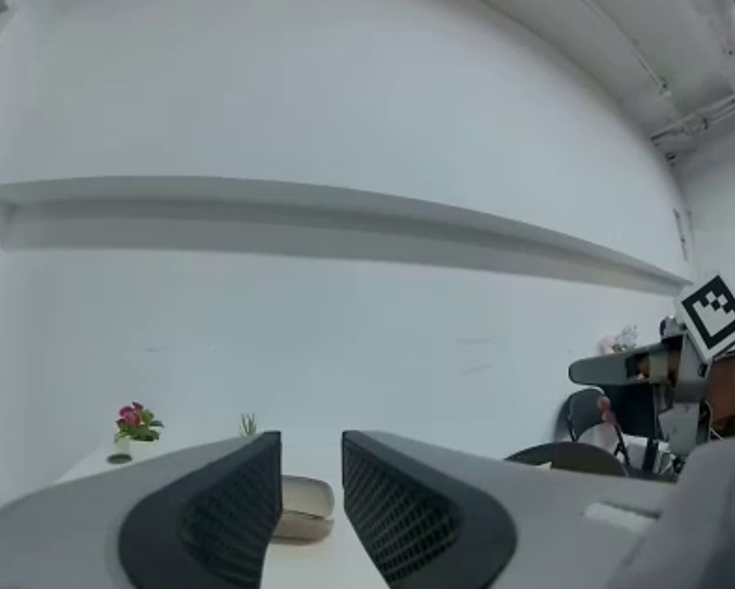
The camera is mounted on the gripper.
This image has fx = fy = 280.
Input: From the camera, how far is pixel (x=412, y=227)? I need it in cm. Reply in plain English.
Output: From where the picture was taken, pixel (x=412, y=227) is about 101.2 centimetres away.
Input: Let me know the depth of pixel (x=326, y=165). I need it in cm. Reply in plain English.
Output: The camera sees pixel (x=326, y=165) at a depth of 73.4 centimetres.
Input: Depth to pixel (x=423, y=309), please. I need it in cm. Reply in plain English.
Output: The distance between the lens and pixel (x=423, y=309) is 98.9 centimetres.
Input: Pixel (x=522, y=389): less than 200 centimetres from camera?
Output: Yes.
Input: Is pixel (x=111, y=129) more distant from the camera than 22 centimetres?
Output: Yes.
